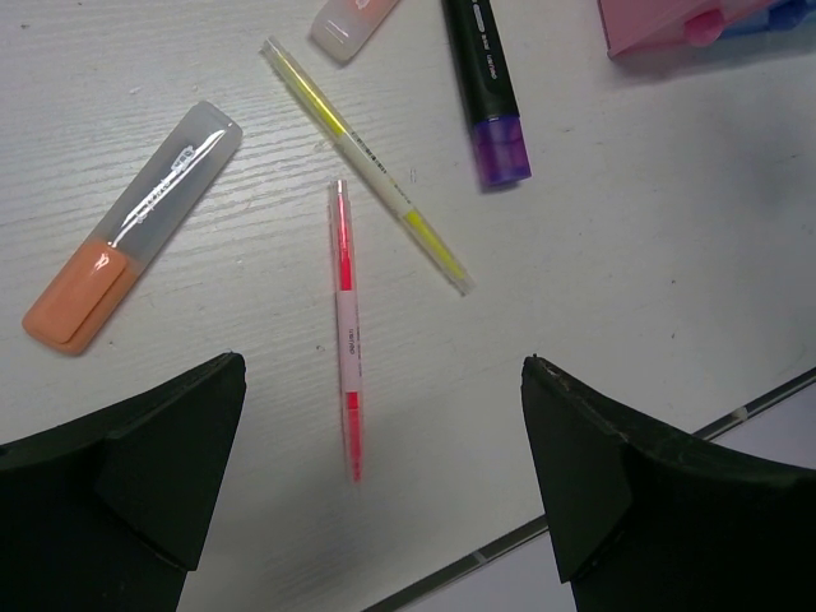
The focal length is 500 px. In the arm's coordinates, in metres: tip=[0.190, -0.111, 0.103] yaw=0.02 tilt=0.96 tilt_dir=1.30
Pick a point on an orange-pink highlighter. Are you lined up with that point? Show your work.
Orange-pink highlighter: pixel (97, 277)
Going straight down, the gripper lands at: (312, 349)
Gap right in the picture ≈ -0.088 m
Gap up in the picture ≈ 0.030 m
Picture right, in the arm's axes = (cos(yaw), sin(yaw)) = (cos(0.02), sin(0.02)) = (1.000, 0.020)
Picture up, in the arm's axes = (-sin(yaw), cos(yaw)) = (-0.020, 1.000)
Move = gap right × picture right + gap up × picture up = -0.088 × (1.000, 0.020) + 0.030 × (-0.020, 1.000) = (-0.089, 0.028) m
Target = tip + move = (0.190, -0.111) + (-0.089, 0.028) = (0.101, -0.083) m
Length of the move = √((-0.089)² + 0.028²) = 0.093 m
Lined up (within 0.02 m)? 0.093 ≥ 0.02, so no
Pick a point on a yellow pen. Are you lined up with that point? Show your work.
Yellow pen: pixel (349, 143)
Going straight down, the gripper lands at: (312, 349)
Gap right in the picture ≈ 0.015 m
Gap up in the picture ≈ 0.098 m
Picture right, in the arm's axes = (cos(yaw), sin(yaw)) = (cos(0.02), sin(0.02)) = (1.000, 0.020)
Picture up, in the arm's axes = (-sin(yaw), cos(yaw)) = (-0.020, 1.000)
Move = gap right × picture right + gap up × picture up = 0.015 × (1.000, 0.020) + 0.098 × (-0.020, 1.000) = (0.013, 0.098) m
Target = tip + move = (0.190, -0.111) + (0.013, 0.098) = (0.203, -0.013) m
Length of the move = √(0.013² + 0.098²) = 0.099 m
Lined up (within 0.02 m)? 0.099 ≥ 0.02, so no
